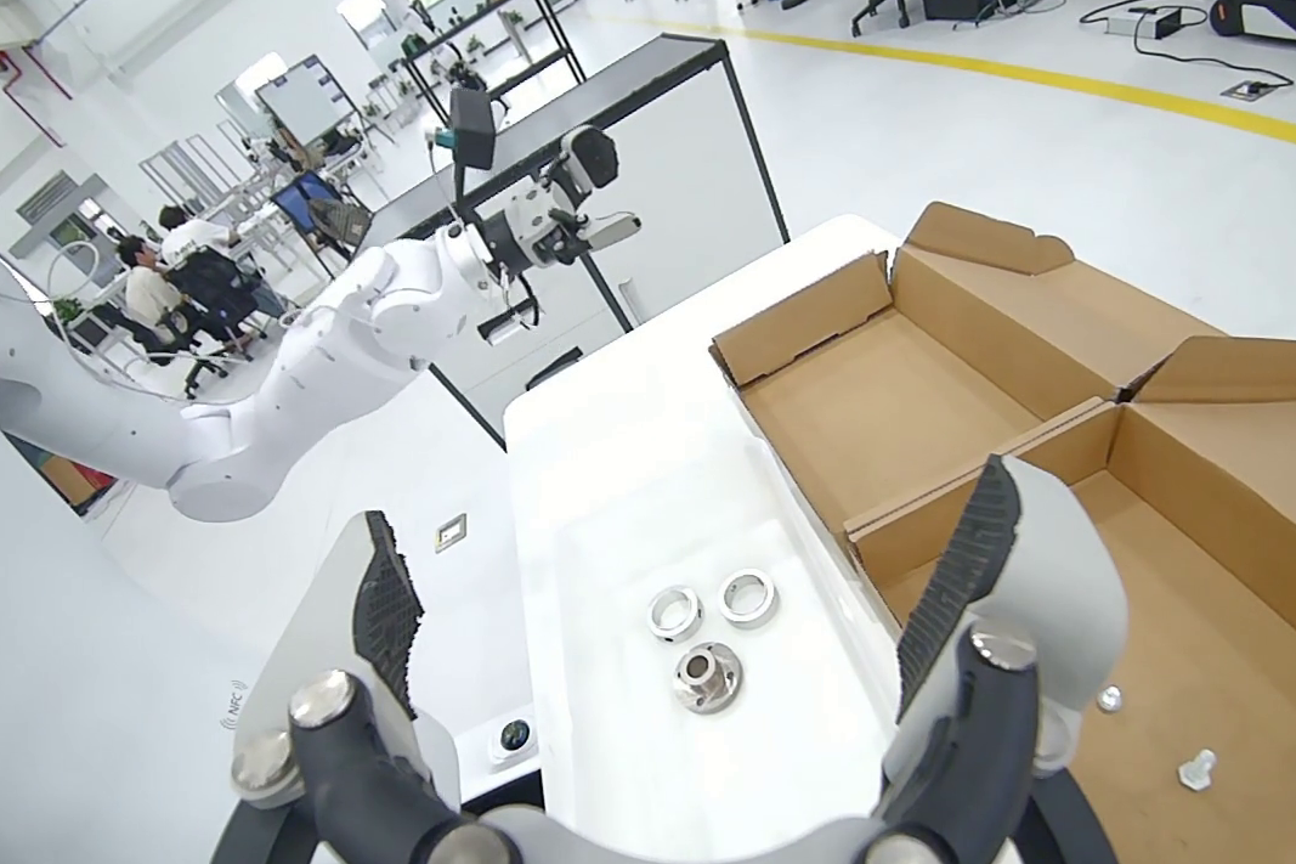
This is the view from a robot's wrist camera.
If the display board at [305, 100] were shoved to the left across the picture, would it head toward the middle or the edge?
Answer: the edge
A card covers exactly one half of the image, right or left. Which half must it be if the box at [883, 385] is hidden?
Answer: right
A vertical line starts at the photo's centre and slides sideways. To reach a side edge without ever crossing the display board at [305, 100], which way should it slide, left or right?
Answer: right
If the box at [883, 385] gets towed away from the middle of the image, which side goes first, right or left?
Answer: right
